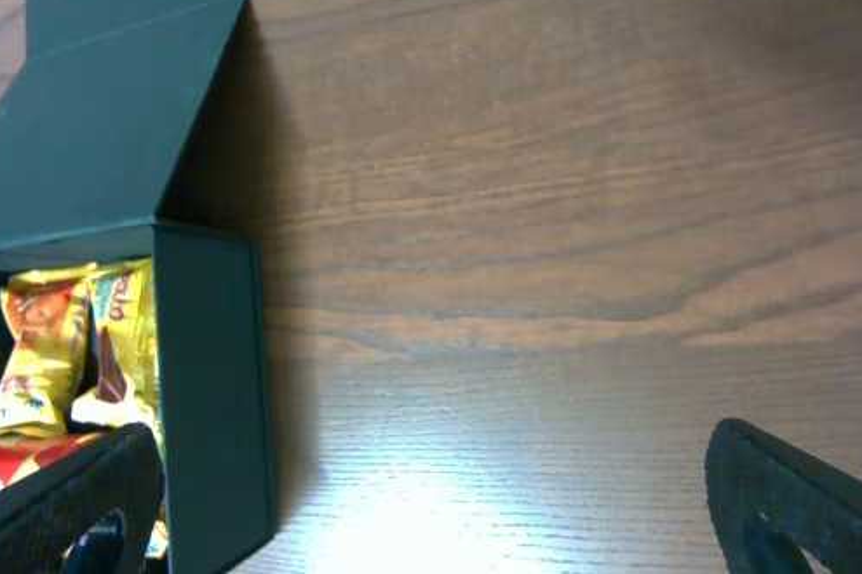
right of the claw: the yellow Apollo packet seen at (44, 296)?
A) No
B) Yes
A
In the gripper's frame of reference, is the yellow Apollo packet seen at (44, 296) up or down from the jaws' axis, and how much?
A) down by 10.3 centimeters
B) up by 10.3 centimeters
A
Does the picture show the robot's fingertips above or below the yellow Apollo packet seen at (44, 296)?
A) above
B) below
B
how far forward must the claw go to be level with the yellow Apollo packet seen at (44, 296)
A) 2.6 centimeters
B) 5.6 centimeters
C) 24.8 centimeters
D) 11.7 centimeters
C
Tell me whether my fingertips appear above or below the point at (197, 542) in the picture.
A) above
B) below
A
